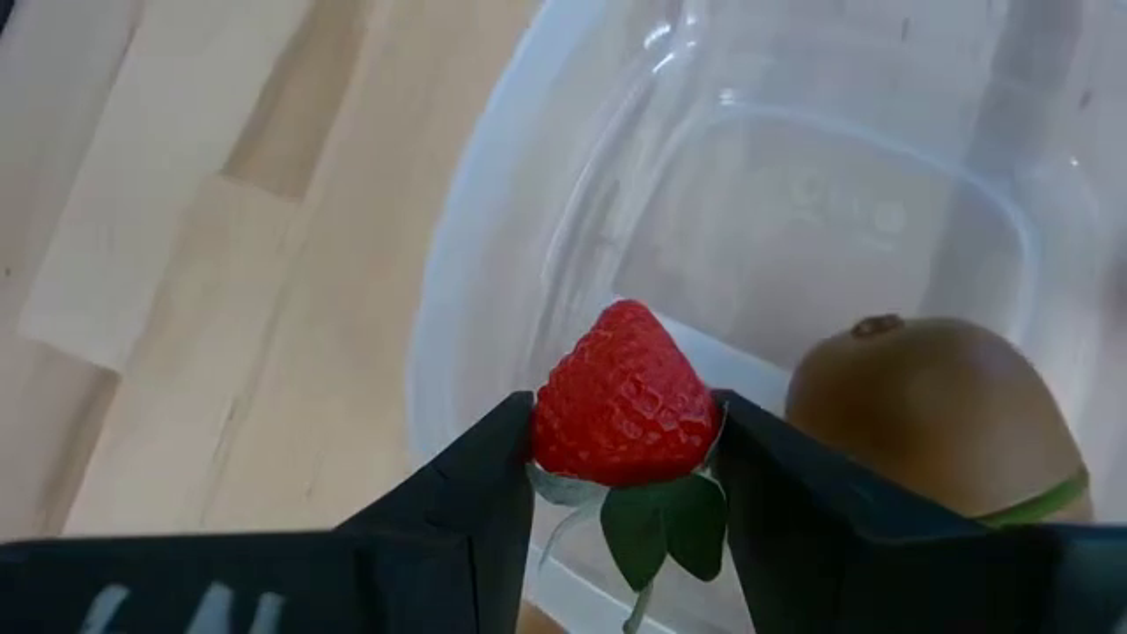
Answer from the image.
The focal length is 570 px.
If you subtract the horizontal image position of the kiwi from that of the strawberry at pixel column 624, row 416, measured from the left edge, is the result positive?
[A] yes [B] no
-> B
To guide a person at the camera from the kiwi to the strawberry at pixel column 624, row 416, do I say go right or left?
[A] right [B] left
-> B
